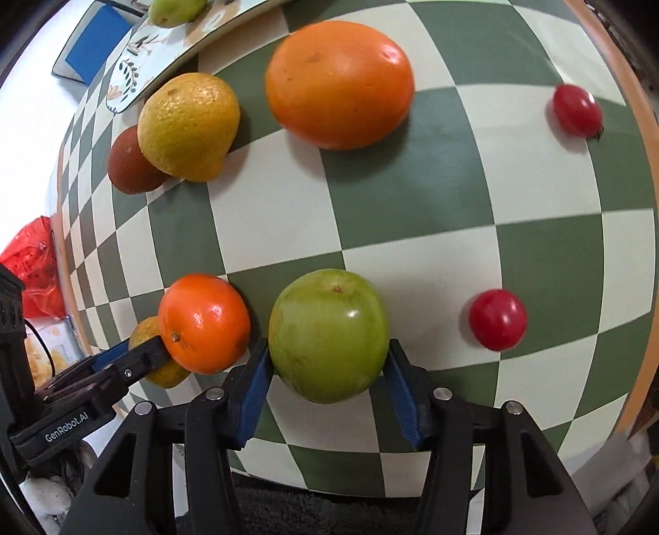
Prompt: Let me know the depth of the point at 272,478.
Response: Depth: 8.5 inches.

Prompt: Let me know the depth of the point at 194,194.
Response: Depth: 6.2 inches.

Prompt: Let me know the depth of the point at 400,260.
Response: Depth: 4.9 inches.

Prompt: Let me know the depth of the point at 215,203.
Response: Depth: 6.0 inches.

